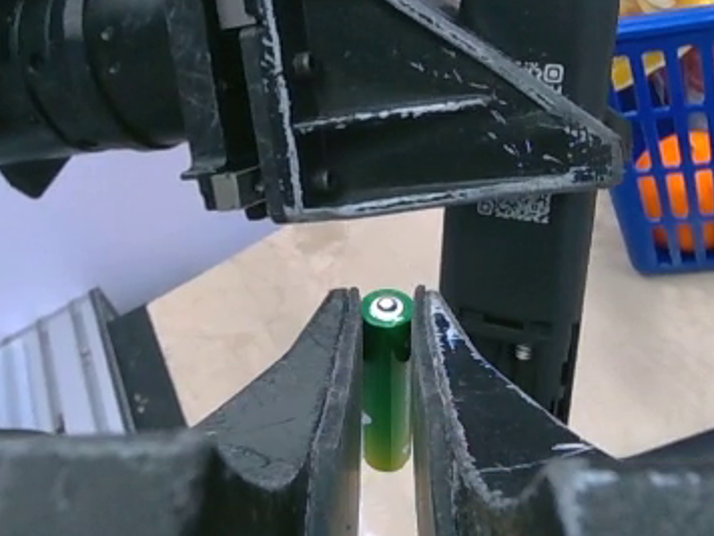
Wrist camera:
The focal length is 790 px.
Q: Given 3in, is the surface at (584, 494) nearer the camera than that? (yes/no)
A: yes
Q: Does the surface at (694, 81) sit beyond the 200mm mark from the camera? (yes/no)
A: yes
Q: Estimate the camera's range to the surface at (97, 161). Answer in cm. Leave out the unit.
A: 61.1
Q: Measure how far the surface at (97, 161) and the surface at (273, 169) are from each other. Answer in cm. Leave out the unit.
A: 45.8
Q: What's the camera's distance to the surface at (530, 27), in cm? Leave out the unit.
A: 18.5
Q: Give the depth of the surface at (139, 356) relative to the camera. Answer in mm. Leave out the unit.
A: 618
